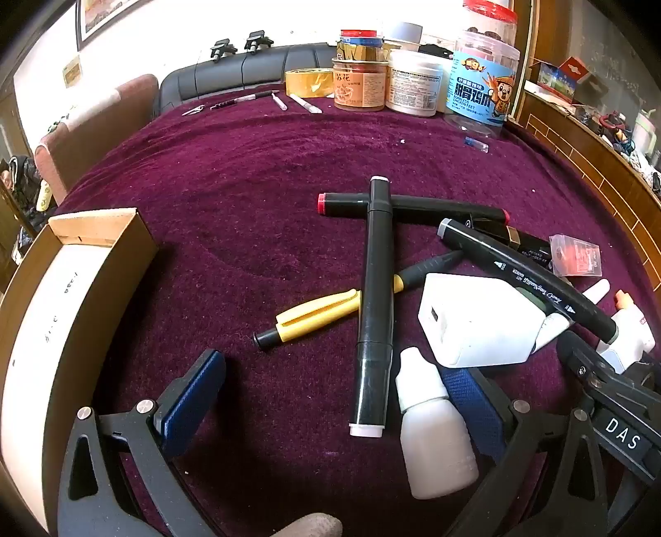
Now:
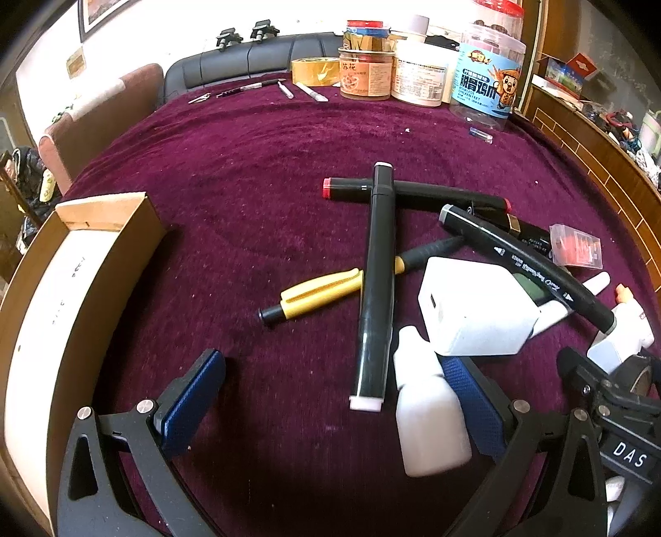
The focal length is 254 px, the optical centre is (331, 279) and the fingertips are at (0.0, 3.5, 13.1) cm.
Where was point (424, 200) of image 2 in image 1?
[422, 214]
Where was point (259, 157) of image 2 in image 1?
[253, 171]
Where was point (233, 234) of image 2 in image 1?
[226, 252]
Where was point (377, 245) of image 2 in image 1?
[375, 264]
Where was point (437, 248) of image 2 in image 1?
[436, 264]
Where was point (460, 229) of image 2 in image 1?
[459, 243]
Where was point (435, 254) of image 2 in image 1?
[434, 270]
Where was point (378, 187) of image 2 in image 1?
[374, 203]
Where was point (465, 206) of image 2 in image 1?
[464, 219]
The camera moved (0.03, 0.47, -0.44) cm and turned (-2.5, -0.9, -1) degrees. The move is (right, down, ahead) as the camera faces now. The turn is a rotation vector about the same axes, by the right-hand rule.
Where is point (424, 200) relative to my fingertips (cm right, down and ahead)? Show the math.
Same point in image 1: (422, 214)
Lens distortion: small
Corrected for the turn = (422, 214) rotated by (2.5, 0.9, 1) degrees = (429, 203)
Parallax in x = 429 − 424 = 5 px, too small to triangulate
Estimated depth ≈ 16.0 cm
Right of the camera ≈ 6.4 cm
Down from the camera ≈ -5.4 cm
From the fingertips = (right, down, depth) − fingertips = (6.4, -5.4, 16.0) − (0.0, 3.5, 13.1) = (6.4, -8.9, 2.9) cm
Would the fingertips close on that exact spot? no
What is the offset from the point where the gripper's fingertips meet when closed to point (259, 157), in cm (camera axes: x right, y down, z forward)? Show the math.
Same point in image 1: (253, 171)
Lens distortion: too large to triangulate
Estimated depth ≈ 20.8 cm
Right of the camera ≈ -6.7 cm
Down from the camera ≈ -11.3 cm
From the fingertips = (right, down, depth) − fingertips = (-6.7, -11.3, 20.8) − (0.0, 3.5, 13.1) = (-6.7, -14.8, 7.7) cm
Would the fingertips close on that exact spot? no
